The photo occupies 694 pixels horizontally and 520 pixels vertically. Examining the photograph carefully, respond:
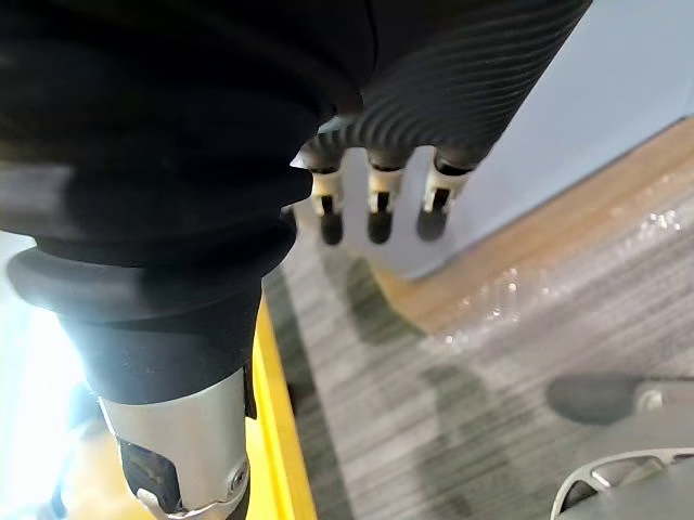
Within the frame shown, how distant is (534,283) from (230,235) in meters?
0.59

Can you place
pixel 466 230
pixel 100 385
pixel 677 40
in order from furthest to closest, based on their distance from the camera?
pixel 466 230 > pixel 677 40 > pixel 100 385

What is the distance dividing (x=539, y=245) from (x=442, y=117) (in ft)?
1.74

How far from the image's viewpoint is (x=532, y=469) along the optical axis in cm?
47.5

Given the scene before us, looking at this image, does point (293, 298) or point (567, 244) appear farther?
point (293, 298)

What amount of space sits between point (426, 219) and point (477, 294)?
0.45 meters

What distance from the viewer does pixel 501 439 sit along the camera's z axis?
0.50 m

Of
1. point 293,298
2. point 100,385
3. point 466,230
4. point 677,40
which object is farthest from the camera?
point 293,298

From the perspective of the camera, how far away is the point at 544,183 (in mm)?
396

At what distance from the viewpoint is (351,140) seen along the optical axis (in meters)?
0.10

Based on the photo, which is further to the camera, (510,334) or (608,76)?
(510,334)

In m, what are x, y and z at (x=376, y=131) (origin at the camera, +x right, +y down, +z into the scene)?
(0.010, -0.039, 0.090)

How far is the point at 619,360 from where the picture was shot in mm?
466

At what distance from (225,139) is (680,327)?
2.095 ft

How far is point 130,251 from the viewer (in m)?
0.05

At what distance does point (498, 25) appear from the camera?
0.176 ft

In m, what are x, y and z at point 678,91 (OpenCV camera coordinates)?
(0.362, -0.194, 0.336)

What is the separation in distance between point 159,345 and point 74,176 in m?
0.03

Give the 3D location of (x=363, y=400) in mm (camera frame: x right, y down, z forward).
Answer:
(48, 242, 621)

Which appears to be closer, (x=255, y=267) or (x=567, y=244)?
(x=255, y=267)

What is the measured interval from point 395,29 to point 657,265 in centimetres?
62.5

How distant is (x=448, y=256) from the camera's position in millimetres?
470

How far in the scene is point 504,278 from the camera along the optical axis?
0.55 m
